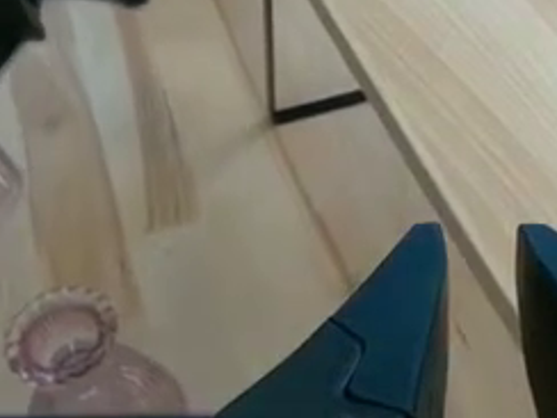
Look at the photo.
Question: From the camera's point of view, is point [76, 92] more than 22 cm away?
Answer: Yes

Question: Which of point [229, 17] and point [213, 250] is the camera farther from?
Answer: Point [229, 17]

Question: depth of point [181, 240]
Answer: 42.2 cm

